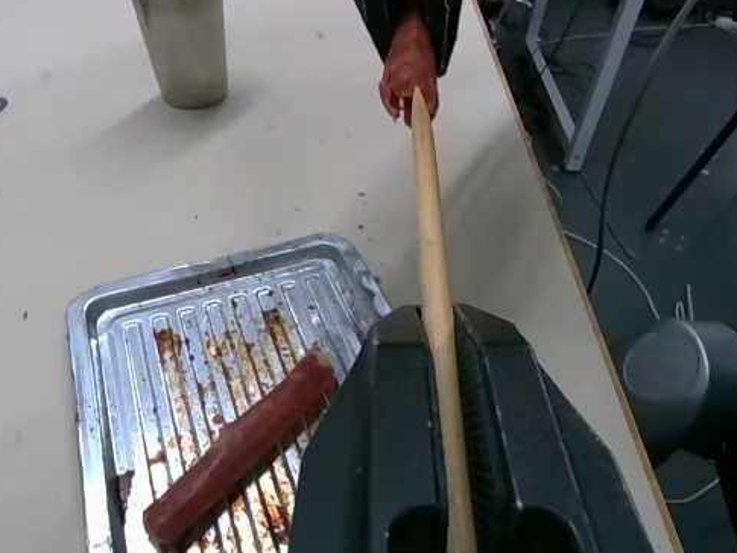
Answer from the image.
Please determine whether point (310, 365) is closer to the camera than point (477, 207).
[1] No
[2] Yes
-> 2
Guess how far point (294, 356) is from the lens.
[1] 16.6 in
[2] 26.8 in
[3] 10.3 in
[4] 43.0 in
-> 3
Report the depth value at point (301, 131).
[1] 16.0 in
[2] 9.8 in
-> 1
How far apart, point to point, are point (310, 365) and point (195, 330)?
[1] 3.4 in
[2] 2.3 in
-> 2
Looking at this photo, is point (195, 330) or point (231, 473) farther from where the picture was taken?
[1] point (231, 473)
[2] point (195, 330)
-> 2
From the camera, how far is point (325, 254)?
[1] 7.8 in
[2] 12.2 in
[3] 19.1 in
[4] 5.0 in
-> 2
